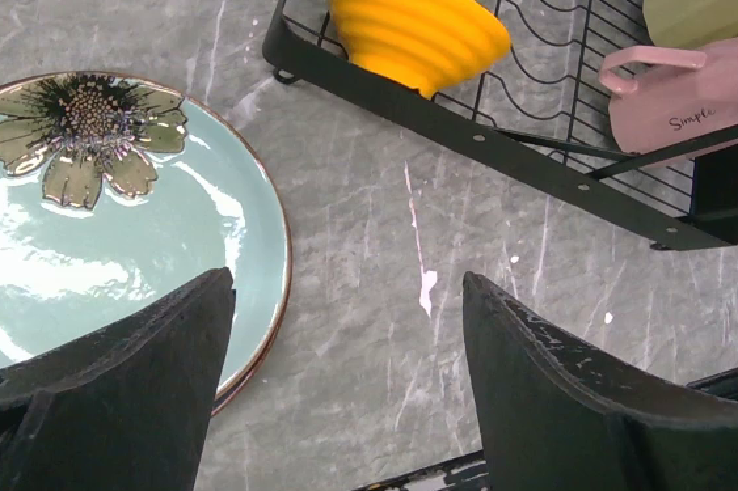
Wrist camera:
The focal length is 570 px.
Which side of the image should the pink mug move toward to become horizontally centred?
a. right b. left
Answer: b
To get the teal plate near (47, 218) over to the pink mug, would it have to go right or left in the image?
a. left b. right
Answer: b
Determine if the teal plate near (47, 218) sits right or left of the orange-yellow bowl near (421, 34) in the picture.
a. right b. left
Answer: b
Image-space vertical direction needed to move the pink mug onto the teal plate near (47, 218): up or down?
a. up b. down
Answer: b
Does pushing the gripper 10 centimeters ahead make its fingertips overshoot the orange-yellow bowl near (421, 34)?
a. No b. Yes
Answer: a
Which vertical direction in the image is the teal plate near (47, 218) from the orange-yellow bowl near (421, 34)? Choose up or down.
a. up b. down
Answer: b
